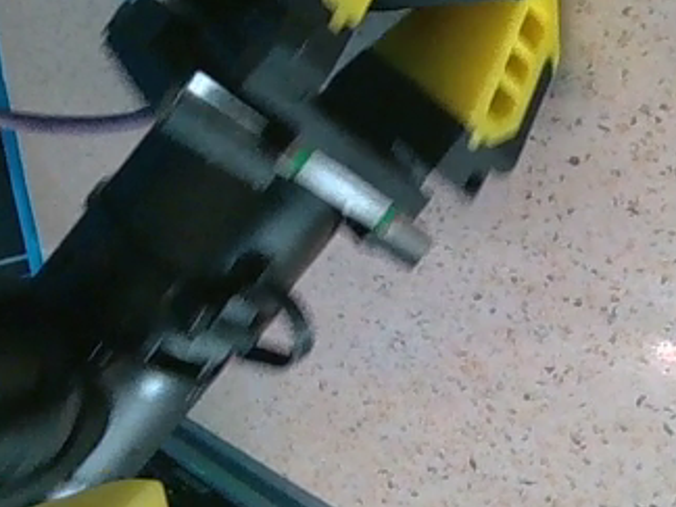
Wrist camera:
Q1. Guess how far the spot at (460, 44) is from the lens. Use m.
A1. 0.220

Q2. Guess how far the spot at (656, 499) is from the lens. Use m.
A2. 0.254

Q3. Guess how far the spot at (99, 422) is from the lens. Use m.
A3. 0.200

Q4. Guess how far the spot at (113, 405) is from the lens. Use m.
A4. 0.204

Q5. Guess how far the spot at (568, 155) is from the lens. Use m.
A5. 0.246

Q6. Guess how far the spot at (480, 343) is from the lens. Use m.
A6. 0.301

